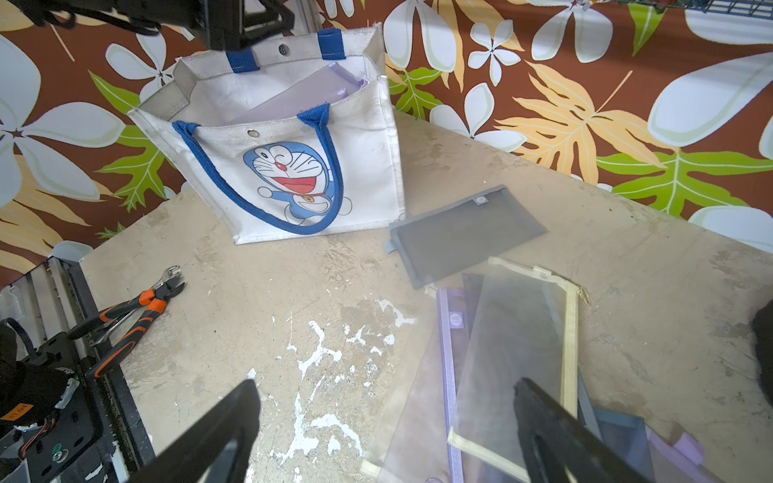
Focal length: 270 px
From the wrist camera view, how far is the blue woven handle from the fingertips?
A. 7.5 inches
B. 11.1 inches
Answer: B.
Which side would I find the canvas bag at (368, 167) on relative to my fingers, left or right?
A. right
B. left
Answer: B.
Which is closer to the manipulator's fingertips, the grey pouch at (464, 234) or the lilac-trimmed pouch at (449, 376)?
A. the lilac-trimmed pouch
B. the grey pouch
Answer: A.
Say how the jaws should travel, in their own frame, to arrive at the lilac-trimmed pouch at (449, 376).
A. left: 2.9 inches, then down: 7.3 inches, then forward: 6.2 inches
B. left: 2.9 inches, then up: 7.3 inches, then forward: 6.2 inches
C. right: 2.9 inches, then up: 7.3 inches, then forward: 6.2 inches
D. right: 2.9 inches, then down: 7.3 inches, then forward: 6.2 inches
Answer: D.
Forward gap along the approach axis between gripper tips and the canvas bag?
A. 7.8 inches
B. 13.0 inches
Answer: B.
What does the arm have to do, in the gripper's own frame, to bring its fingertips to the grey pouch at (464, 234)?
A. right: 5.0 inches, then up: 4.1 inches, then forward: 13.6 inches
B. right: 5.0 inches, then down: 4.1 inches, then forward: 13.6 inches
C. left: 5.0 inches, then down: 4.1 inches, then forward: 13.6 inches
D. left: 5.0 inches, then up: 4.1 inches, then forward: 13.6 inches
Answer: B.
